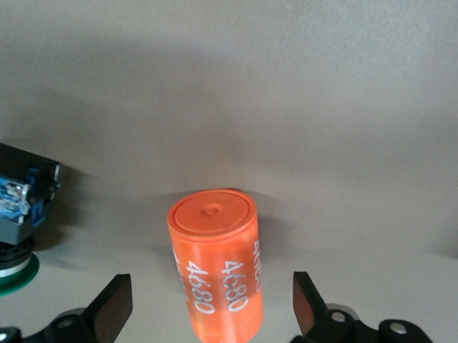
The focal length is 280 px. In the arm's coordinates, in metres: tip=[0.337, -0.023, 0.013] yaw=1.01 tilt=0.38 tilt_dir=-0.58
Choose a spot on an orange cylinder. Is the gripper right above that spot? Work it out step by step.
Orange cylinder: pixel (215, 275)
Spot straight below the gripper: (213, 279)
Error right in the image ~ 0.003 m
Error up in the image ~ 0.023 m
Image right, in the arm's axes = (cos(yaw), sin(yaw)) = (cos(1.01), sin(1.01)) = (0.532, 0.847)
Image up, in the arm's axes = (-sin(yaw), cos(yaw)) = (-0.847, 0.532)
Move = error right * image right + error up * image up = 0.003 * (0.532, 0.847) + 0.023 * (-0.847, 0.532) = (-0.018, 0.015) m
New position = tip + move = (0.337, -0.023) + (-0.018, 0.015) = (0.319, -0.008) m
Length of the move = sqrt((-0.018)**2 + 0.015**2) = 0.023 m
Lined up (within 0.02 m)? 0.023 >= 0.02, so no
